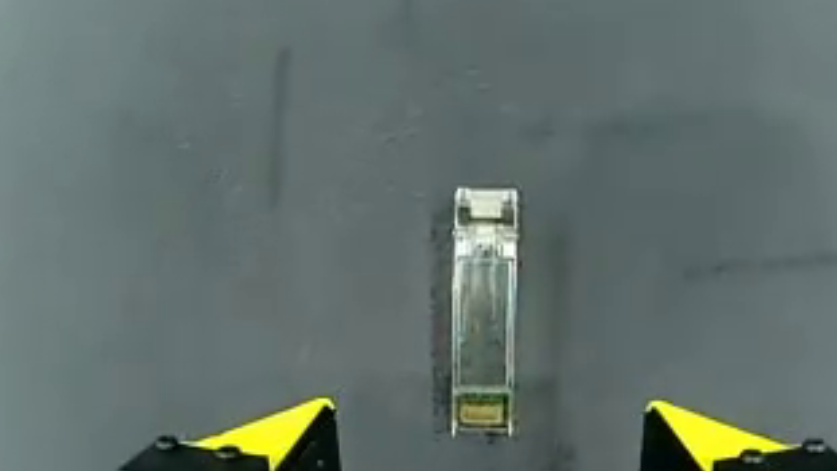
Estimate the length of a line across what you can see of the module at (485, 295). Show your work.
Real size ≈ 5.7 cm
Edge pixels: (485, 189), (485, 434)
Size in pixels = 434 - 189 = 245 px
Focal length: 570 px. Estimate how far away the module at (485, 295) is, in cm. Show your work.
Distance from the camera = focal length × real size / size in pixels = 570 × 5.7 / 245 = 13.3 cm
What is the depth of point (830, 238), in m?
0.139
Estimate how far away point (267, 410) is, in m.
0.126
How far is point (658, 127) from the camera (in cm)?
14.0
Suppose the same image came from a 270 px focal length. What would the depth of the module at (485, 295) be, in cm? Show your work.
Distance from the camera = focal length × real size / size in pixels = 270 × 5.7 / 245 = 6.3 cm
